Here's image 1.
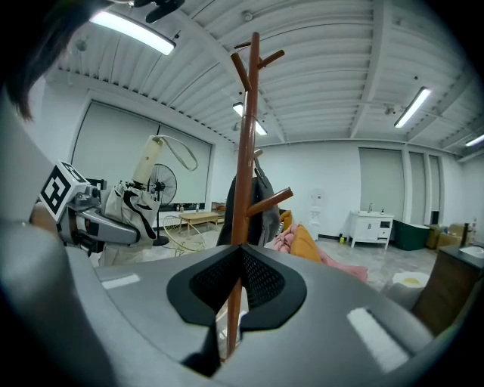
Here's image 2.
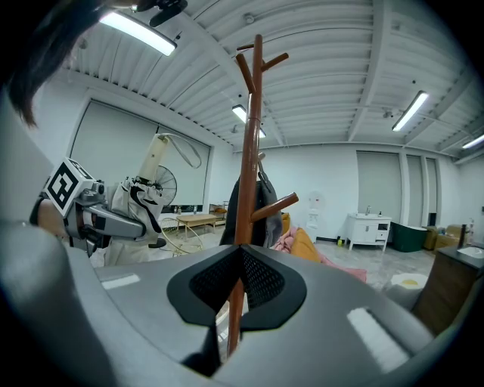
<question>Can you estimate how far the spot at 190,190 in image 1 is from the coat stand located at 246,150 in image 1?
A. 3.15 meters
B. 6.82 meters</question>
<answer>A</answer>
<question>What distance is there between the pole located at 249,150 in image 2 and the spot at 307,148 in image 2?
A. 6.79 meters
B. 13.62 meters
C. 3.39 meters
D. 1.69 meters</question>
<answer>C</answer>
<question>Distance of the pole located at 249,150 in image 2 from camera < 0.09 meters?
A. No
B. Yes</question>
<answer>A</answer>
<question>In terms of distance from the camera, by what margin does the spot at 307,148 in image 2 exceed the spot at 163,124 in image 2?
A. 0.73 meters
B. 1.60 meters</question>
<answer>A</answer>
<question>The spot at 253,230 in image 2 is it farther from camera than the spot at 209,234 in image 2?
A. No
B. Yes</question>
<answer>A</answer>
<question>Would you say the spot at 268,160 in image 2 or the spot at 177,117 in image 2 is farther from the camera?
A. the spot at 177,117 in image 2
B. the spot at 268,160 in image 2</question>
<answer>B</answer>
